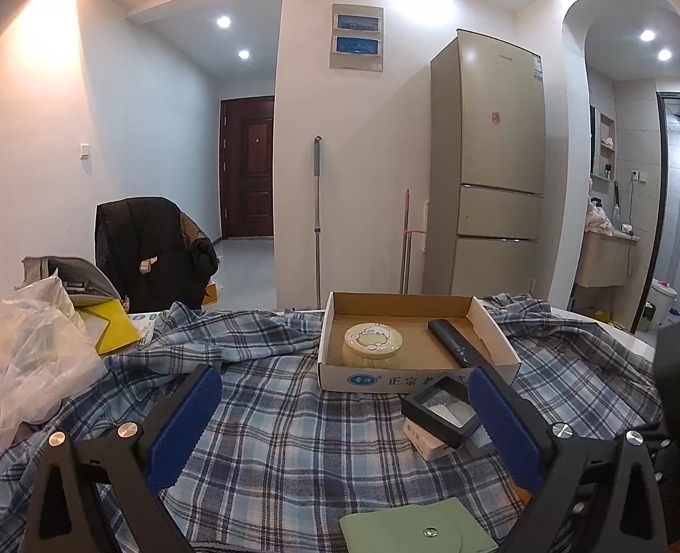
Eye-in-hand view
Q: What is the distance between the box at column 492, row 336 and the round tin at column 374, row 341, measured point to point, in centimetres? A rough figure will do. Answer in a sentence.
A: I'd say 18 centimeters.
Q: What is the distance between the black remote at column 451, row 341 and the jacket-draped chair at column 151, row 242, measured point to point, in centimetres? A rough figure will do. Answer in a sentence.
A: I'd say 139 centimeters.
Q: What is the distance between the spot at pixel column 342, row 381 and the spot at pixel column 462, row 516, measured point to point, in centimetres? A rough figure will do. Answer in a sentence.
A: I'd say 19 centimeters.
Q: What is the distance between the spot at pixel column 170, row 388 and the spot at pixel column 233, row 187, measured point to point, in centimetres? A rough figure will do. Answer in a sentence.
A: I'd say 434 centimeters.
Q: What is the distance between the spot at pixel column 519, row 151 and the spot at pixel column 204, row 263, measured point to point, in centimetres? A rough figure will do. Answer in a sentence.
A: I'd say 167 centimeters.
